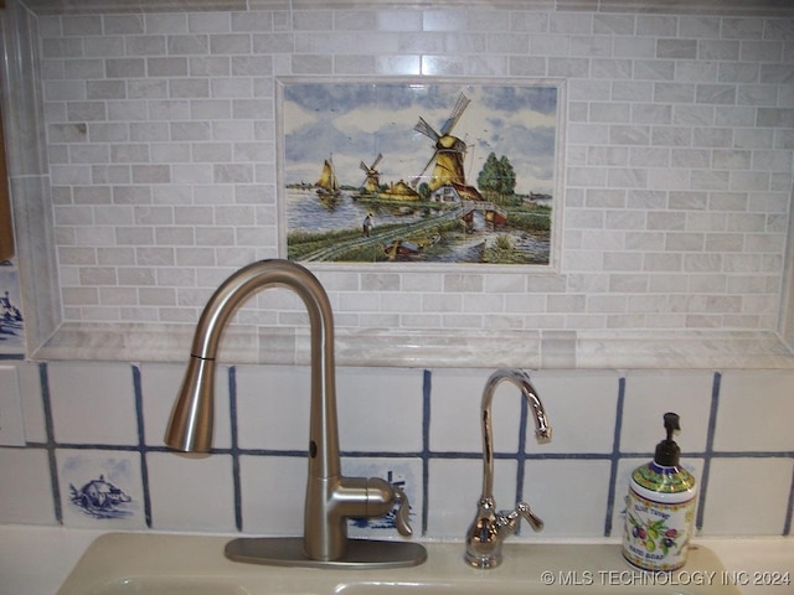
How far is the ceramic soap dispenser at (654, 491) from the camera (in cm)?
94.1
